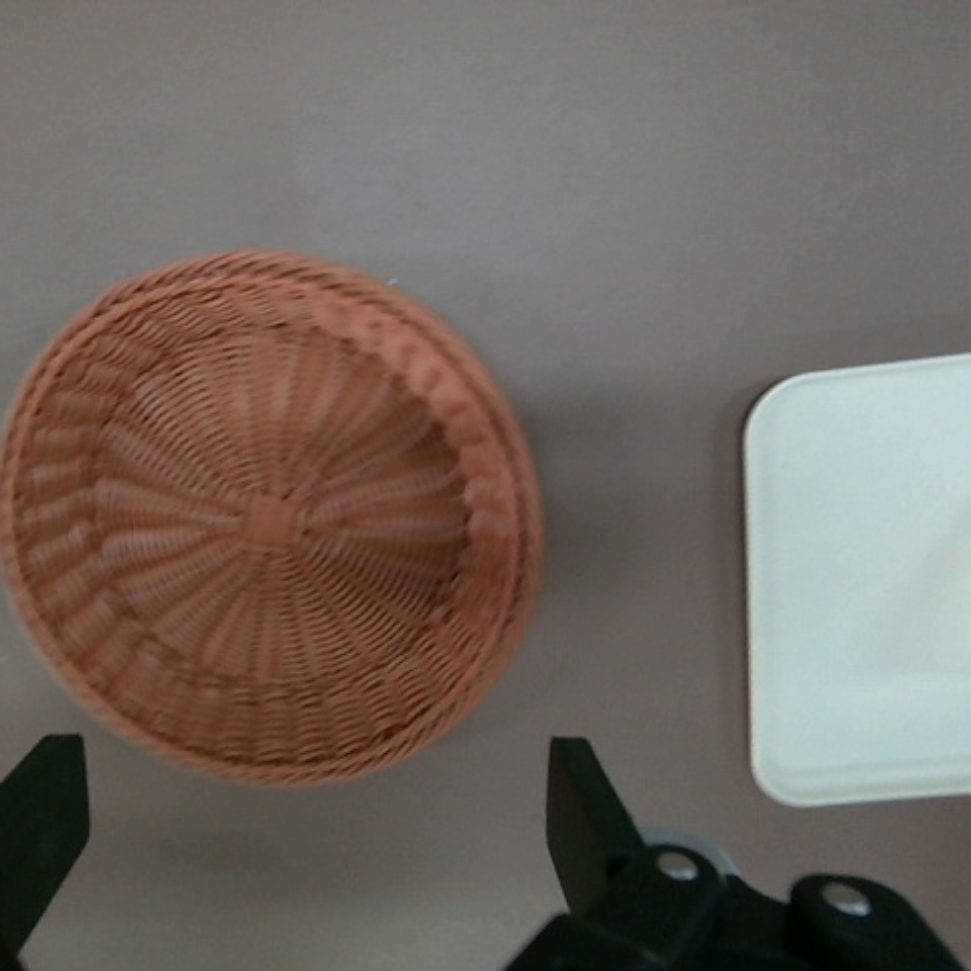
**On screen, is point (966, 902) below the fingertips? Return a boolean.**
true

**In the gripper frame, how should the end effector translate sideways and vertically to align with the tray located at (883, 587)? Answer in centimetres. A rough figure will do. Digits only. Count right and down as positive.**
(+30, +5)

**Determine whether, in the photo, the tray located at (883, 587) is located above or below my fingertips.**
above

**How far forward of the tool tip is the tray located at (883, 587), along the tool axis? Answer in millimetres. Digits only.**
283

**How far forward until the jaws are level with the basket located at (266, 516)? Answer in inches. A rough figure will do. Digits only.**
12

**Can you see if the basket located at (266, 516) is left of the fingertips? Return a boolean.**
true

